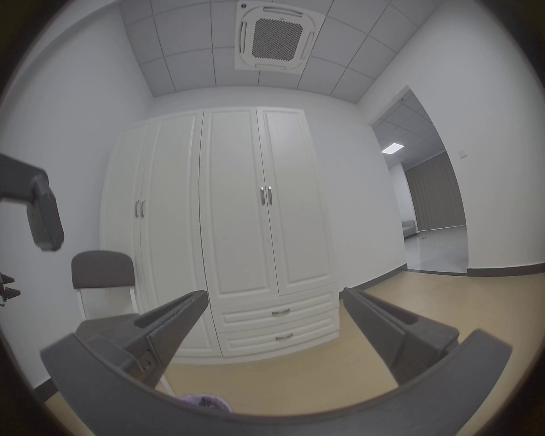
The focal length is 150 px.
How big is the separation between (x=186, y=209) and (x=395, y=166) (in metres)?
6.563

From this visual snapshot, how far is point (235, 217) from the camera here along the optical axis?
0.822 m

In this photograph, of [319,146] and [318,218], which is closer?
[318,218]

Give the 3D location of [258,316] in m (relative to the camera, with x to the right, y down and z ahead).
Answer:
(-0.081, 0.566, 0.755)

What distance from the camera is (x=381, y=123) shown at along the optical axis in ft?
8.214

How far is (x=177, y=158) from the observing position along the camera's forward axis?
0.805 meters

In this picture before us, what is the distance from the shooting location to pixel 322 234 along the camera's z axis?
903 mm

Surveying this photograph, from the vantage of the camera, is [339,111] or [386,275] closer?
[386,275]

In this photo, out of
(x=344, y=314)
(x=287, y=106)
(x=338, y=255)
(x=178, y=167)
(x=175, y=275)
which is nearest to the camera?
(x=175, y=275)

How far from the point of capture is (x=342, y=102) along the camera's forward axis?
1.947m

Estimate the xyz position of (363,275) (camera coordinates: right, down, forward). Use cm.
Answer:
(108.1, 67.6, 151.2)

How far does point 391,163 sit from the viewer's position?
169.81 inches

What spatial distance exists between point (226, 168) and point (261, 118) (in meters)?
0.483

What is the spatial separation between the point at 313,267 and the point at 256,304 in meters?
0.406

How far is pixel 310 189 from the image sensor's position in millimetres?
933

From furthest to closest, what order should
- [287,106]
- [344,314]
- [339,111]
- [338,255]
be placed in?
[339,111], [287,106], [338,255], [344,314]

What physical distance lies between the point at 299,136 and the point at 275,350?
1478mm

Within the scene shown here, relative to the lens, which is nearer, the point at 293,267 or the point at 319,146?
the point at 293,267

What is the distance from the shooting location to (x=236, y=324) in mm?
725

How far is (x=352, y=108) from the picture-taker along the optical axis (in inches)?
77.89

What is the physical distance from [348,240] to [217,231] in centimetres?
138.2

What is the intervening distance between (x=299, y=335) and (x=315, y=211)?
0.800 meters

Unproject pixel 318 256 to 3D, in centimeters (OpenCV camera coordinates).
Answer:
(28.6, 23.8, 87.6)
